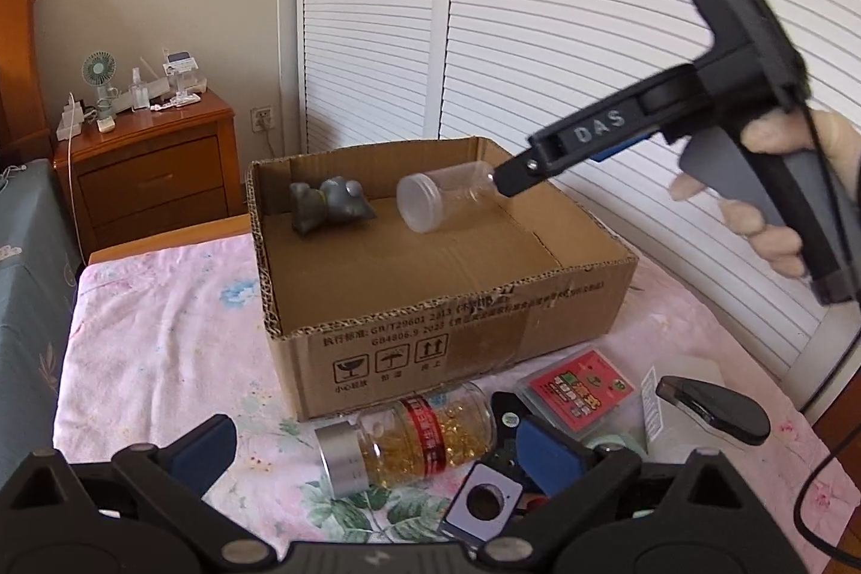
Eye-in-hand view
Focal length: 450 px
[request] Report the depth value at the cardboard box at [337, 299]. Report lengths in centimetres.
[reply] 33.5
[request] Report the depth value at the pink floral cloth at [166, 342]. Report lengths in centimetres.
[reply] 31.6
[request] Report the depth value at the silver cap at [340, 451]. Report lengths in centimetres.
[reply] 21.2
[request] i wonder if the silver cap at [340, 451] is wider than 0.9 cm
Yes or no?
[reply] Yes.
